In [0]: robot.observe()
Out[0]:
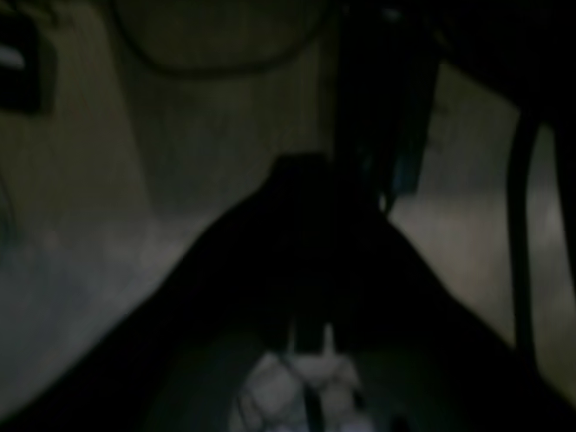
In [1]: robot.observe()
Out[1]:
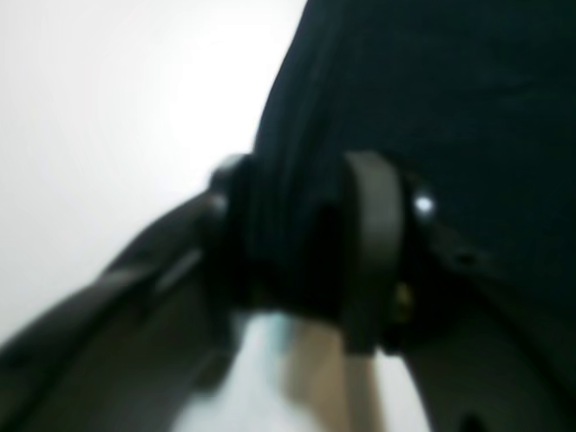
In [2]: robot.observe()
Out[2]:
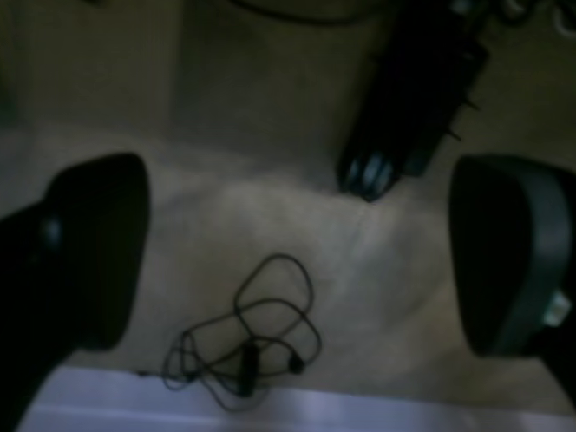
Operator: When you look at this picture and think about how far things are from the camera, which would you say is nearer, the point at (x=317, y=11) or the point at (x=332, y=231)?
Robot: The point at (x=317, y=11)
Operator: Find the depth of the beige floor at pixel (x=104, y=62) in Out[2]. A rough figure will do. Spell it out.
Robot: Sixty-six centimetres
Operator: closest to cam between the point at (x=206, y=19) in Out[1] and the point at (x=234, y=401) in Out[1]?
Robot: The point at (x=234, y=401) in Out[1]
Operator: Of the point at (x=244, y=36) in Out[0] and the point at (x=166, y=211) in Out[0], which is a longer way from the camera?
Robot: The point at (x=166, y=211) in Out[0]
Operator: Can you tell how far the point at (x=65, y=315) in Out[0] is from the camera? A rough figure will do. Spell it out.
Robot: Ninety-two centimetres
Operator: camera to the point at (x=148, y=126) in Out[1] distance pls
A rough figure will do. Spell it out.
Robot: Twelve centimetres
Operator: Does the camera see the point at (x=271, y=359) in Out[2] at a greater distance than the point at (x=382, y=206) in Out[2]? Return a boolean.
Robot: True
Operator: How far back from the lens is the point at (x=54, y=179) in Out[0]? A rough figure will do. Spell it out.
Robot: Seventy-three centimetres
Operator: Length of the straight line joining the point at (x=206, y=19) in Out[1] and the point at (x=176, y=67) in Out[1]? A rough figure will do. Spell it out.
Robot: Two centimetres
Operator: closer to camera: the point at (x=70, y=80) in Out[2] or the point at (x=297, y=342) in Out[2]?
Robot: The point at (x=70, y=80) in Out[2]
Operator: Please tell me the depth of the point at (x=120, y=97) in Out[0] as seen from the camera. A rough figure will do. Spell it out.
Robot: Sixty-six centimetres
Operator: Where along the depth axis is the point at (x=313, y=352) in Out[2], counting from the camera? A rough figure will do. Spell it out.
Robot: One hundred eight centimetres
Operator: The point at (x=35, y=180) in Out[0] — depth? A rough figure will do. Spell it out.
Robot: Seventy-three centimetres
